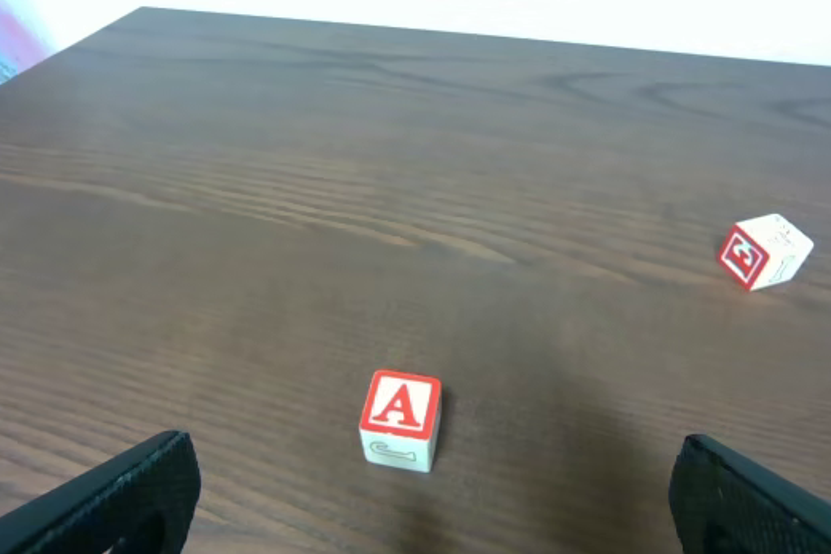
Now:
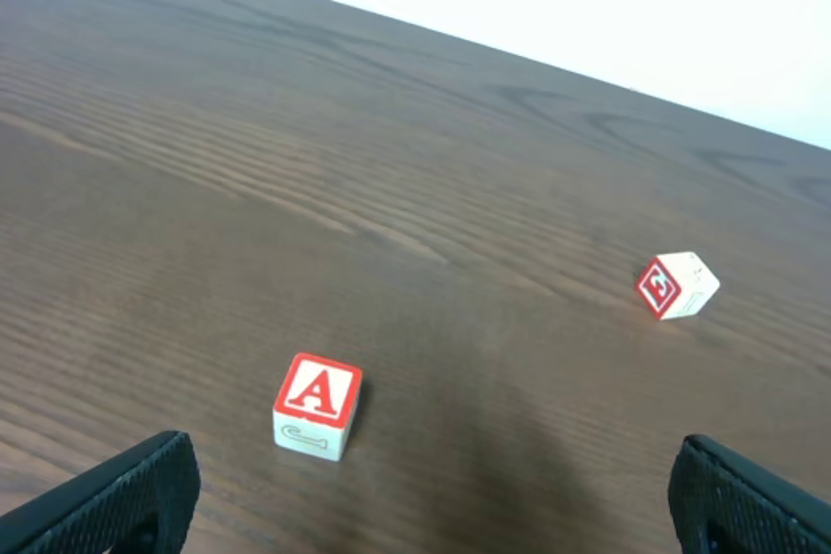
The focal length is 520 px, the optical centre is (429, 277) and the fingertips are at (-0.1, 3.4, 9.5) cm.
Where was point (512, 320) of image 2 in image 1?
[588, 311]
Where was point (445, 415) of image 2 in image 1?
[530, 417]
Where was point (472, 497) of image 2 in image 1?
[568, 497]
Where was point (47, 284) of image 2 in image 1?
[148, 334]
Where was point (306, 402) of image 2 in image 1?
[389, 417]
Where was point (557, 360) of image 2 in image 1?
[641, 347]
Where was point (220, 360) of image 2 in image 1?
[306, 385]
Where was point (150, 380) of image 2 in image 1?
[246, 411]
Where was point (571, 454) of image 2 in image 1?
[669, 442]
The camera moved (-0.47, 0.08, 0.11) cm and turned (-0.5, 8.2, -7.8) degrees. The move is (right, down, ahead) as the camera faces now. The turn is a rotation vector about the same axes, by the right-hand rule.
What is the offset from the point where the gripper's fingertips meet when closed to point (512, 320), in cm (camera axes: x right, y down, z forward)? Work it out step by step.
Match in image 1: (588, 311)
Lens distortion: small
Corrected for the turn = (588, 311) rotated by (0.5, -8.2, 7.8) degrees = (504, 321)
Shift in x = 504 - 512 = -8 px, too small to triangulate
Estimated depth ≈ 30.2 cm
Right of the camera = (x - centre x) · depth / focal length = (512 - 429) · 30.2 / 520 = 4.8 cm
Down from the camera = (y - centre y) · depth / focal length = (320 - 277) · 30.2 / 520 = 2.5 cm
From the fingertips = (right, down, depth) - fingertips = (4.8, 2.5, 30.2) - (-0.1, 3.4, 9.5) = (4.9, -0.9, 20.7) cm
Between the fingers? no
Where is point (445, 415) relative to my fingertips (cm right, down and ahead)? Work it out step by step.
Match in image 1: (530, 417)
Lens distortion: small
Corrected for the turn = (530, 417) rotated by (0.5, -8.2, 7.8) degrees = (435, 417)
Shift in x = 435 - 445 = -10 px
Pixels from centre = 435 - 429 = 6 px
Depth = (focal length · move right - pixels from centre · move ahead) / shift = (520 · (-0.47) - 6 · 0.11) / (-10) = (-244.4 - 0.66) / (-10) = -245.06 / (-10) = 24.5 cm
Right of the camera = (x - centre x) · depth / focal length = (445 - 429) · 24.5 / 520 = 0.8 cm
Down from the camera = (y - centre y) · depth / focal length = (415 - 277) · 24.5 / 520 = 6.5 cm
From the fingertips = (right, down, depth) - fingertips = (0.8, 6.5, 24.5) - (-0.1, 3.4, 9.5) = (0.9, 3.1, 15.0) cm
Between the fingers? no
